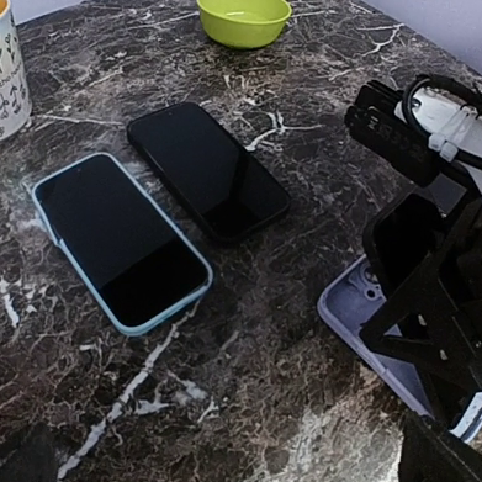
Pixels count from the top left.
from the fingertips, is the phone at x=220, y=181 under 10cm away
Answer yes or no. no
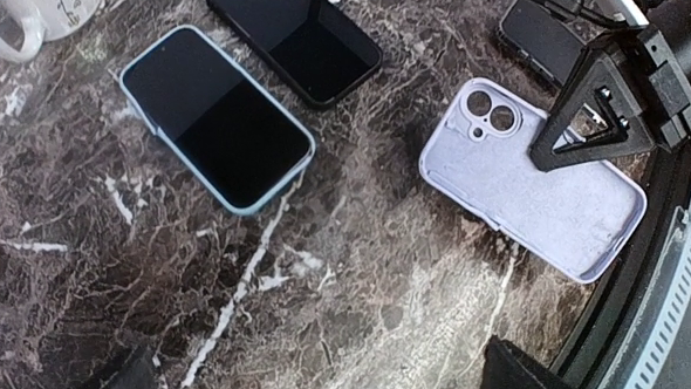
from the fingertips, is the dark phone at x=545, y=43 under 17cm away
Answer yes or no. no
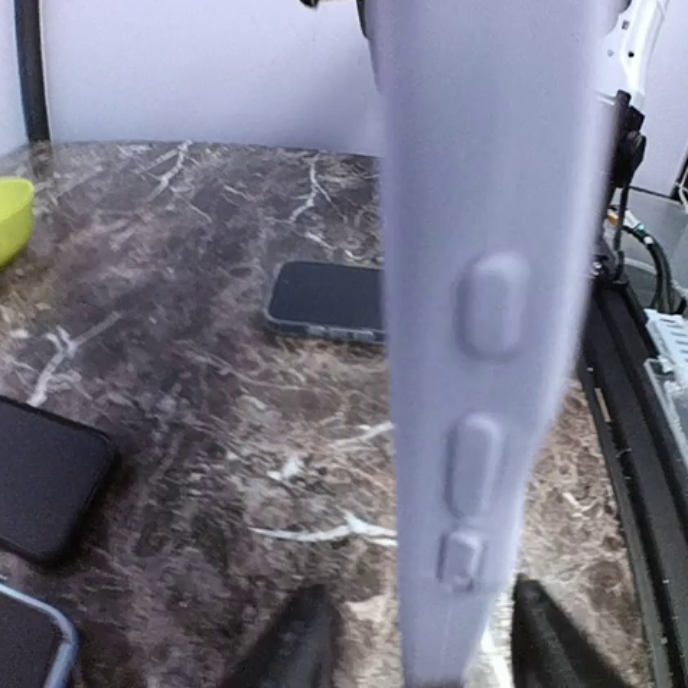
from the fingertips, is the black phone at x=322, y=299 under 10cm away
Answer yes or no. no
